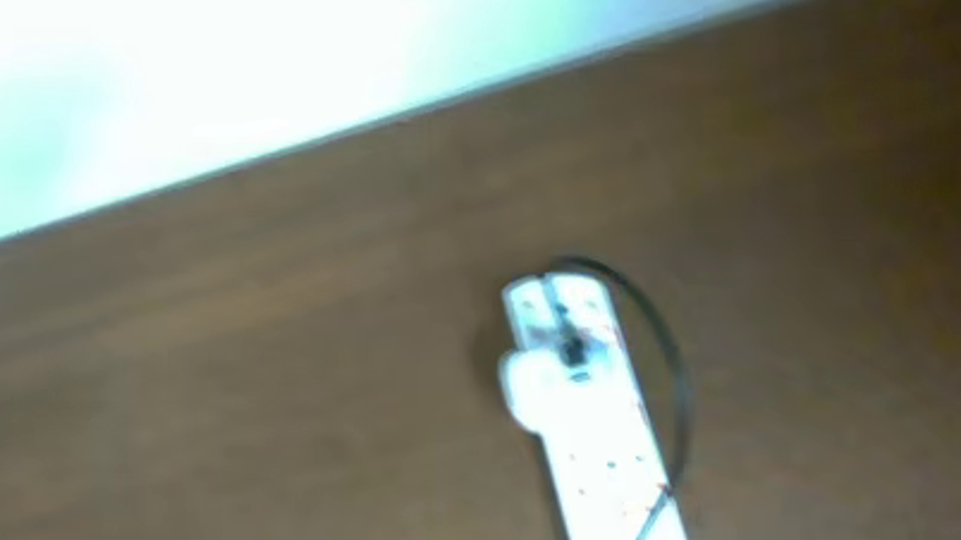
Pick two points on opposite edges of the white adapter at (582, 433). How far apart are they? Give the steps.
Real span ≈ 6.9 cm
Edges: (544, 446), (646, 413)
Span in the image = sqrt((646 - 544)^2 + (446 - 413)^2) = 107 px
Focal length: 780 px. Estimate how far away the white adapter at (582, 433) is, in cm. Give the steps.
Distance from the camera = focal length * real span / span in the image = 780 * 6.9 / 107 = 50.3 cm
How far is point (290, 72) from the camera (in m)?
0.586
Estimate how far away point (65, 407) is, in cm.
61.8
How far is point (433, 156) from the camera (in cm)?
63.5
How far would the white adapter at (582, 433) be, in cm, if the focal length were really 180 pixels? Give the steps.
Distance from the camera = focal length * real span / span in the image = 180 * 6.9 / 107 = 11.6 cm
